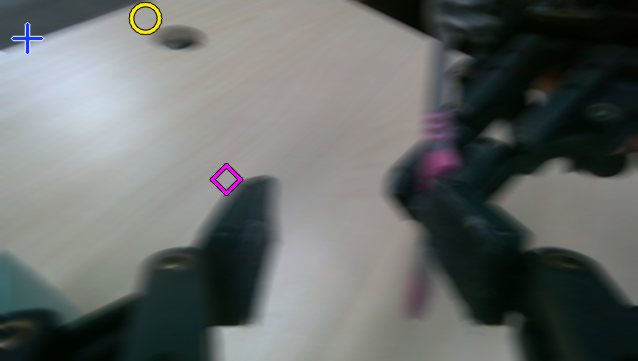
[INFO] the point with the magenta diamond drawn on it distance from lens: 273 mm
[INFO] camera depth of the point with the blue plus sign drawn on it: 1222 mm
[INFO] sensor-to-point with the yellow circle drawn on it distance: 384 mm
